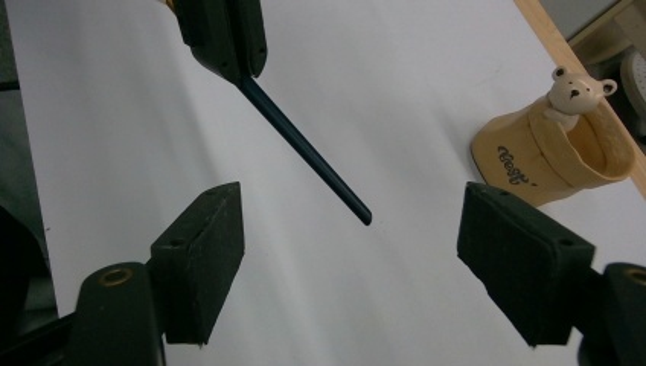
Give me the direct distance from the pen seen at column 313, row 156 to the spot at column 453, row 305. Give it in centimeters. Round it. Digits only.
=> 17
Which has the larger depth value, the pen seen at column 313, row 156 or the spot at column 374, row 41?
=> spot at column 374, row 41
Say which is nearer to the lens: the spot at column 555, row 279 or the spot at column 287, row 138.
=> spot at column 555, row 279
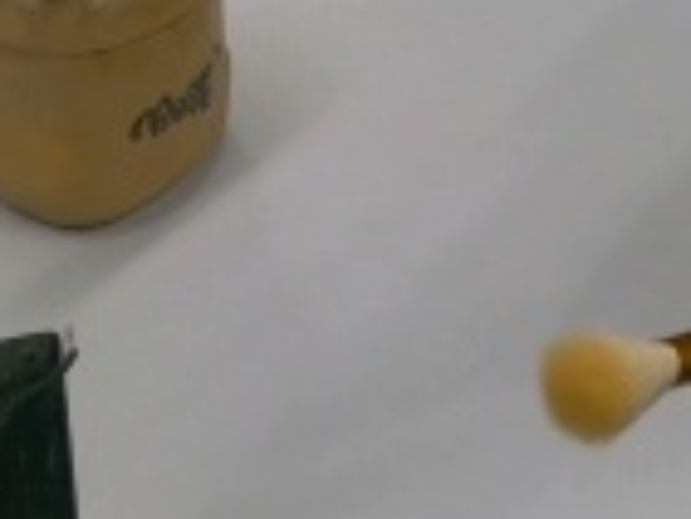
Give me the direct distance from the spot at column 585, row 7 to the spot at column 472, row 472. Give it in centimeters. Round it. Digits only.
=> 22
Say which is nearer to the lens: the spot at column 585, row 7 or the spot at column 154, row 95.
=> spot at column 154, row 95
